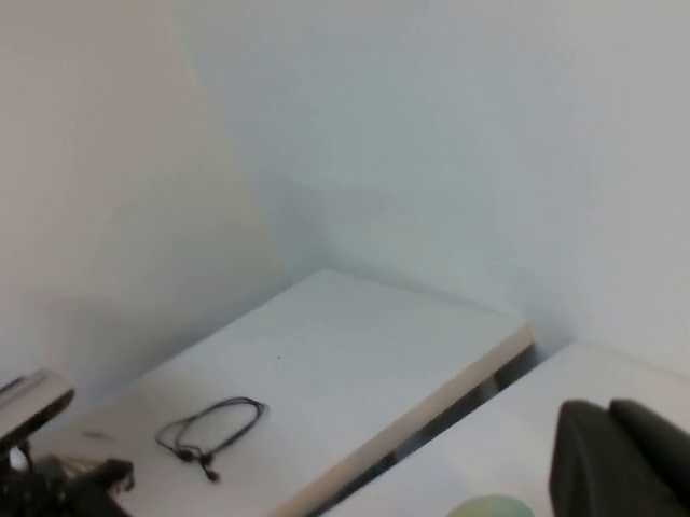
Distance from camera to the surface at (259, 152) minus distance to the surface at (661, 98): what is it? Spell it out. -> Eighty-two centimetres
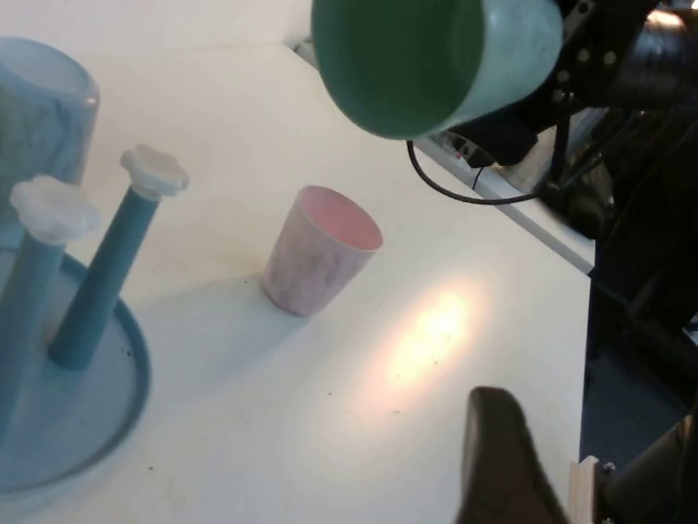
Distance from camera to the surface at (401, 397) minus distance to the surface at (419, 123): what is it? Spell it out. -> Thirty-one centimetres
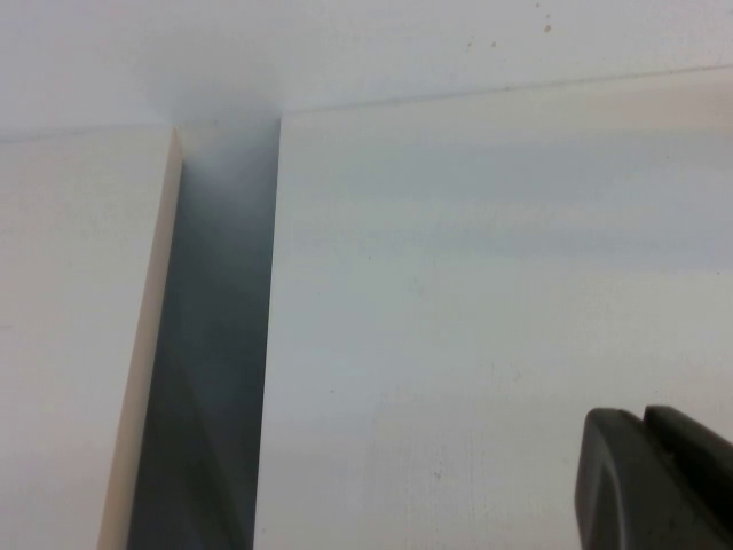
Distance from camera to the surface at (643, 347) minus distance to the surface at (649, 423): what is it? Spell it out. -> Twenty-seven centimetres
